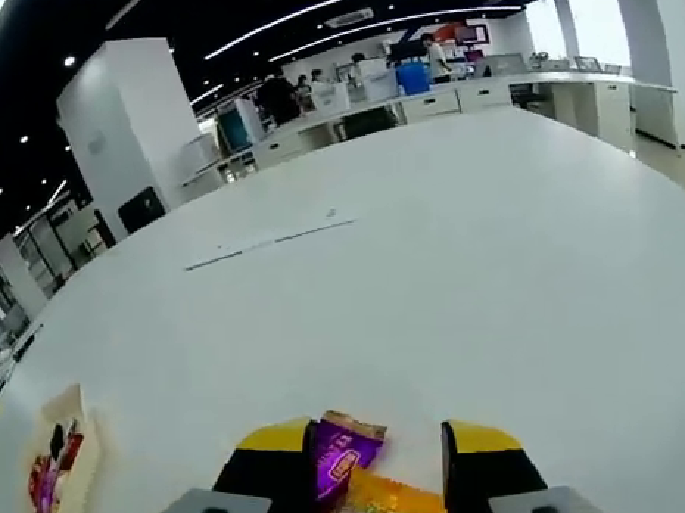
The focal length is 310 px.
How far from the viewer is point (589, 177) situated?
0.29 m

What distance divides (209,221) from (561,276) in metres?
0.69

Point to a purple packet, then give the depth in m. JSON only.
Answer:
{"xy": [339, 454], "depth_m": 0.132}

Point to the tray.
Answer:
[75,470]

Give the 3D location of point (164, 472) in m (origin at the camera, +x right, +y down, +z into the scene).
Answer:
(-0.137, 0.149, 0.158)

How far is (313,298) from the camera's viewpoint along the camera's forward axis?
0.900ft

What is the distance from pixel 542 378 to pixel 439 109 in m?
2.19

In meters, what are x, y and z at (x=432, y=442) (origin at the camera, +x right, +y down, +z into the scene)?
(0.043, 0.092, 0.130)

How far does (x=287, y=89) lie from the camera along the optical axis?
13.779 ft

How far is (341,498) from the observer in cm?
11.1

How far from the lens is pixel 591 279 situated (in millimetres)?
172

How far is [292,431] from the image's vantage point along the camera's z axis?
87 mm

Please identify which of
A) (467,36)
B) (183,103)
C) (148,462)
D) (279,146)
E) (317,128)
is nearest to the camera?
(148,462)

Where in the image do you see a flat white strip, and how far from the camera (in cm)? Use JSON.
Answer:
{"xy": [265, 239], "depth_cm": 43.7}

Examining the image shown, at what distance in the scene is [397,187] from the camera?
1.421ft

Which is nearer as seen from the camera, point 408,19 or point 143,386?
point 143,386

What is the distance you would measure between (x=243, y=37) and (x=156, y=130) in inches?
113.01

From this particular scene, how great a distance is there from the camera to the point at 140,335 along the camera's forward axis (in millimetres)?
346

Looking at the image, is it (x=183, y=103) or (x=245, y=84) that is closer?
(x=183, y=103)

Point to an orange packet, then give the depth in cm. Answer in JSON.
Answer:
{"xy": [392, 501], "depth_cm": 10.0}

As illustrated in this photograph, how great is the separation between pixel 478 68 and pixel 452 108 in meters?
1.90
